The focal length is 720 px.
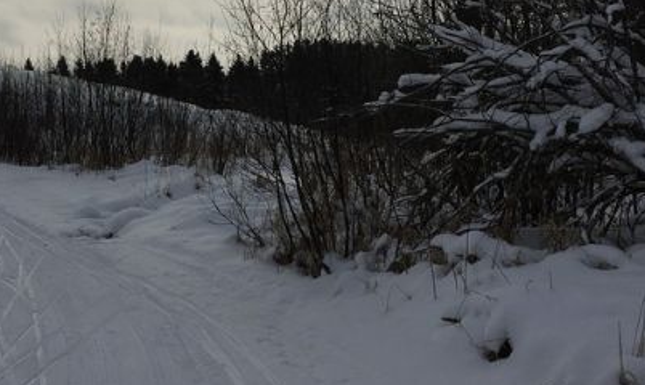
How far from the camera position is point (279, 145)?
27.5 ft

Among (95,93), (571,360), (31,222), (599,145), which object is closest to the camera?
(571,360)

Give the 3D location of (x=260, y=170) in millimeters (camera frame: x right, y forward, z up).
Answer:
(-800, 9219, 280)

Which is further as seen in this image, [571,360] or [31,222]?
[31,222]

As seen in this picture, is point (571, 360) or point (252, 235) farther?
point (252, 235)

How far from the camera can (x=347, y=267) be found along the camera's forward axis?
7148mm

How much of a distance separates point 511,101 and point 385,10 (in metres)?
3.02

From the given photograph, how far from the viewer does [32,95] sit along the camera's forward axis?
20990 mm

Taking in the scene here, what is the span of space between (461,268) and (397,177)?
7.04 ft

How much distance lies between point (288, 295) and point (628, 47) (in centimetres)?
373

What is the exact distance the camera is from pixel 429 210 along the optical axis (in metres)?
6.77

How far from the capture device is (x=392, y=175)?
7.55 meters

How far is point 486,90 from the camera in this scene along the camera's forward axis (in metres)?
5.64

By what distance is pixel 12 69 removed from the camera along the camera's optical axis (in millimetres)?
22785

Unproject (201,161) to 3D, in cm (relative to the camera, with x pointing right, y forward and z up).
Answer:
(-277, 1620, 71)

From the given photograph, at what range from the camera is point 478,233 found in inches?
224

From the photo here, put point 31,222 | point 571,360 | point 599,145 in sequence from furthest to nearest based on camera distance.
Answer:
point 31,222, point 599,145, point 571,360

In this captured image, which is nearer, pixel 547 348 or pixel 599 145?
pixel 547 348

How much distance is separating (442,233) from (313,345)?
1.45 m

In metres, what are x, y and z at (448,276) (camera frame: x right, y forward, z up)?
(0.95, 5.69, -0.64)

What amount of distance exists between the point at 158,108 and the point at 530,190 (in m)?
15.0

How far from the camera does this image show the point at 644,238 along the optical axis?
16.8 feet

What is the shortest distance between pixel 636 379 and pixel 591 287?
924mm
